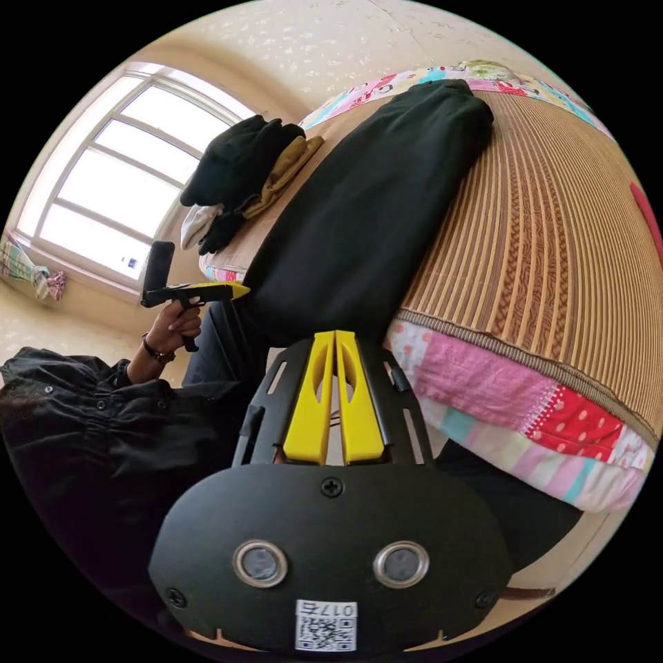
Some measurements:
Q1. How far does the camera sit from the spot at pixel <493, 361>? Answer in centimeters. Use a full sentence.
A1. Seen from the camera, the spot at pixel <493, 361> lies at a depth of 11.6 cm.

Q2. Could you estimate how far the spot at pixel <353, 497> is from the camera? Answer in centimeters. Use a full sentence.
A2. The spot at pixel <353, 497> lies at roughly 4.2 cm from the camera.

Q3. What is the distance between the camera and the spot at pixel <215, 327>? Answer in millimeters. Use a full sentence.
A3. The distance from the camera to the spot at pixel <215, 327> is 443 mm.

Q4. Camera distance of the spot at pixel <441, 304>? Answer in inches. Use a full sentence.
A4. Measured from the camera, the spot at pixel <441, 304> is 5.8 in away.

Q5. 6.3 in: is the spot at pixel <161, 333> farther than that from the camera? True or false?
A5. true

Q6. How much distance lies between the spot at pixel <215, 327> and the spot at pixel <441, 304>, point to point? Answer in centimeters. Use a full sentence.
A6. The Euclidean distance from the spot at pixel <215, 327> to the spot at pixel <441, 304> measures 48.9 cm.

